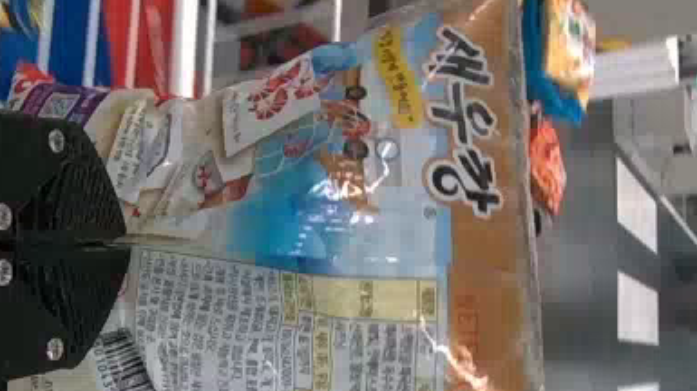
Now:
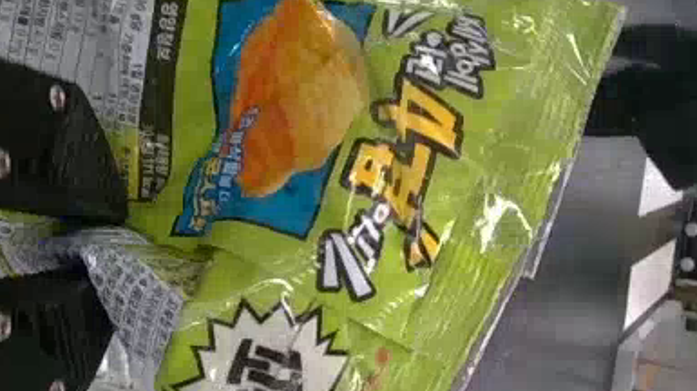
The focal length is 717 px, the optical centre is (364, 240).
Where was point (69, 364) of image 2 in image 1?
on the gripper
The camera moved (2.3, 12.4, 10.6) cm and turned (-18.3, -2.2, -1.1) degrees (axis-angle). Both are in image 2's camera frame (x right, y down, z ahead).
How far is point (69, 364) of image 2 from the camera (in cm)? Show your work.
Same point in image 1: it moves with the camera, so can't triangulate
Depth by eye: about 14.7 cm
